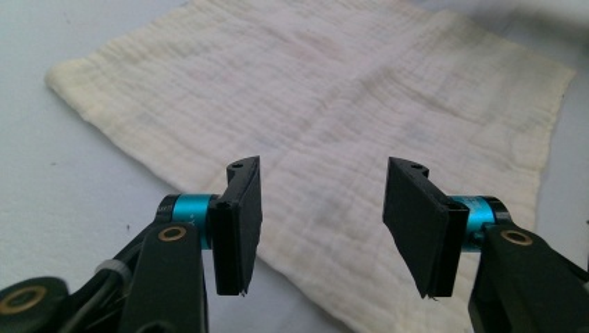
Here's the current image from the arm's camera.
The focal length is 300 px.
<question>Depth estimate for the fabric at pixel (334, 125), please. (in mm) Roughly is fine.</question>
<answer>198</answer>
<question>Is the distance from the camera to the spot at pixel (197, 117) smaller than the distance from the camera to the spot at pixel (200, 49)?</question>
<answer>Yes</answer>
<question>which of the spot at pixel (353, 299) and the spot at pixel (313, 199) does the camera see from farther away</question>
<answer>spot at pixel (313, 199)</answer>
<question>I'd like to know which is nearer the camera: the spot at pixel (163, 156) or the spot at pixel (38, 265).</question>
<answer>spot at pixel (38, 265)</answer>
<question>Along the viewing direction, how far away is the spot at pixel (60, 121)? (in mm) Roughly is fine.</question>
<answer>175</answer>
